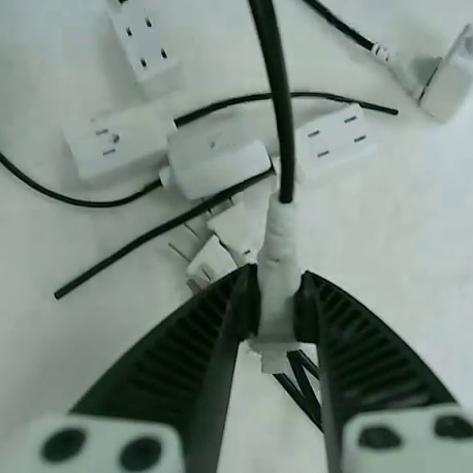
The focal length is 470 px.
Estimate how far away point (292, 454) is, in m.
0.228
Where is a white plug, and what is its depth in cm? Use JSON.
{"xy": [154, 65], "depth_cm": 26.8}
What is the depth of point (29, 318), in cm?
24.1
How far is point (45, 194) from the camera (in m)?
0.258
